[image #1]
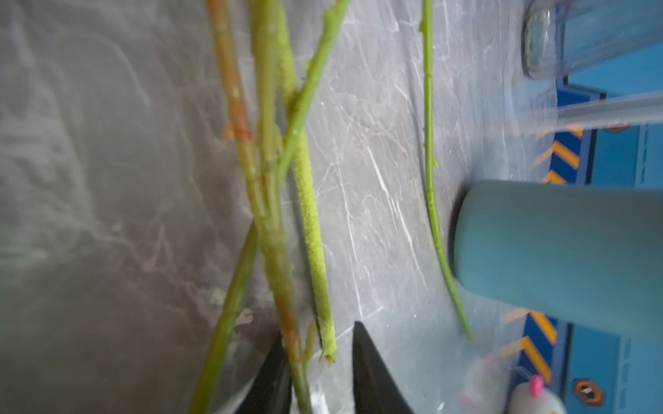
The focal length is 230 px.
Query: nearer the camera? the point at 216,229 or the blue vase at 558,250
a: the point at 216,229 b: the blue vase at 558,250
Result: a: the point at 216,229
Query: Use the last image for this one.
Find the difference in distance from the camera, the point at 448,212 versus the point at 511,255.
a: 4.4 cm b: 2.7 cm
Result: b: 2.7 cm
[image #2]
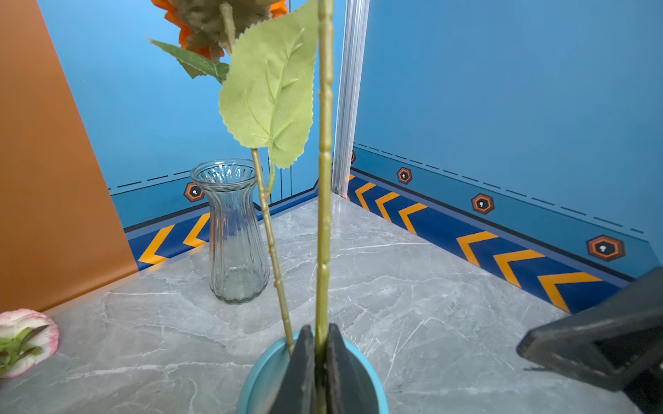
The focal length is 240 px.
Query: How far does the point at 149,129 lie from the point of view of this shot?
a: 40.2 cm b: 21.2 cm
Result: a: 40.2 cm
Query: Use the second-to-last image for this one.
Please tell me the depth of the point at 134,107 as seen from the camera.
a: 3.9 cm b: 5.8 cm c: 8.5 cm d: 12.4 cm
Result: b: 5.8 cm
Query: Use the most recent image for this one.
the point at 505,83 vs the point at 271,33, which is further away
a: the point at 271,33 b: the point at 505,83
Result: b: the point at 505,83
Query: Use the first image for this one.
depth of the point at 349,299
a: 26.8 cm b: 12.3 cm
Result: b: 12.3 cm
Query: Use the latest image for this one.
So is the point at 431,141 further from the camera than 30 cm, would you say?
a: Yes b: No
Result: a: Yes
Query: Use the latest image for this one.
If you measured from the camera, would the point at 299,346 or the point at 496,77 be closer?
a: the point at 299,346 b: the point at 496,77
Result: a: the point at 299,346
